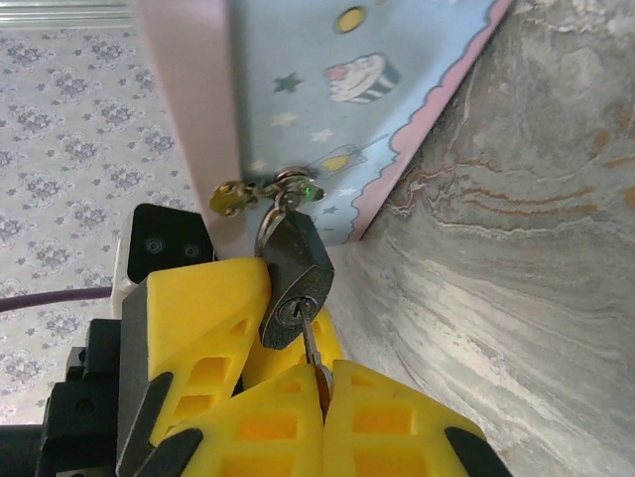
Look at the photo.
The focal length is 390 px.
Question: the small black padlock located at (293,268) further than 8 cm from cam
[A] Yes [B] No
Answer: [A]

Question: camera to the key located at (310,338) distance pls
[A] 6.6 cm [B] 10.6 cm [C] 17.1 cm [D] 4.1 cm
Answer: [B]

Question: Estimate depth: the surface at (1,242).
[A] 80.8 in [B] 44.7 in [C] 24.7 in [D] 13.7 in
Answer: [C]

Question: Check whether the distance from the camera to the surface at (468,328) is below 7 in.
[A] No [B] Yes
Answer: [B]

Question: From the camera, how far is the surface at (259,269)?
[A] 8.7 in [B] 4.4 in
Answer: [B]

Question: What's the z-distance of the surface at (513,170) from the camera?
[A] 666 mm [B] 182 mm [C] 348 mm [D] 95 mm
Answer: [D]

